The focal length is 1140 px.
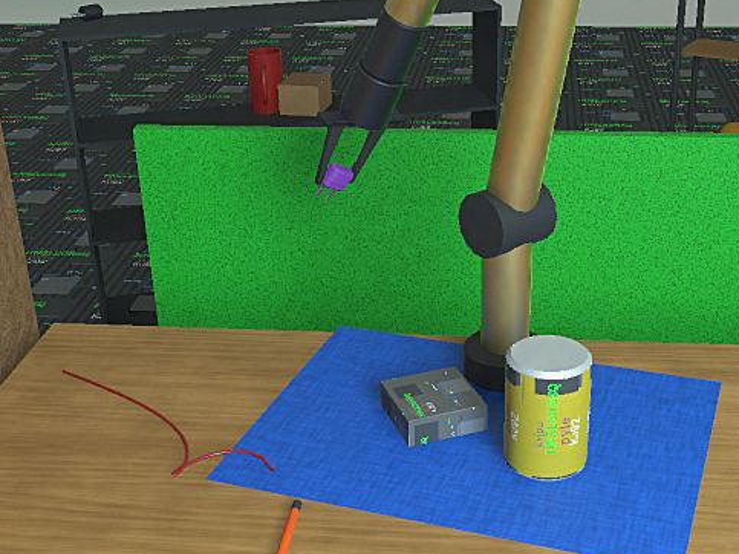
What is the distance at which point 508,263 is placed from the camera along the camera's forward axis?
1080 mm

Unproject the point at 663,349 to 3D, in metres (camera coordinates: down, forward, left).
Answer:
(0.077, 1.194, -0.312)

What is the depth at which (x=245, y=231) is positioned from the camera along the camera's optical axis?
5.318ft

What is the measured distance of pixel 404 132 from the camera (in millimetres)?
1529

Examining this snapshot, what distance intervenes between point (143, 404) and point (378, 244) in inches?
22.01

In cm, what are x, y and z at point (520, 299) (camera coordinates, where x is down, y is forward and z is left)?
(2.2, 109.9, -14.7)

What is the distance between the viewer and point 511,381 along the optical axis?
962 millimetres

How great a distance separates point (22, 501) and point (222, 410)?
0.21 metres

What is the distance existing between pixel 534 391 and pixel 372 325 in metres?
0.72

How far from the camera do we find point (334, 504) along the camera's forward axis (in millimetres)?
969

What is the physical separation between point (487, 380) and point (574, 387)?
0.18m

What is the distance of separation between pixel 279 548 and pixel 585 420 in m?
0.28

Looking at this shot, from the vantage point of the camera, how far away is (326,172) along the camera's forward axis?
1.30 meters

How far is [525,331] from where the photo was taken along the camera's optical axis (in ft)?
3.67

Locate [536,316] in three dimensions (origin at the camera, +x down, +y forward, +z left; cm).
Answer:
(5.6, 161.4, -23.8)

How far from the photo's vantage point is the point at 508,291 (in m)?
1.09

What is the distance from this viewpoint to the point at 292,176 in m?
1.57

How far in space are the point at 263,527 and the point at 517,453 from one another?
0.743 ft
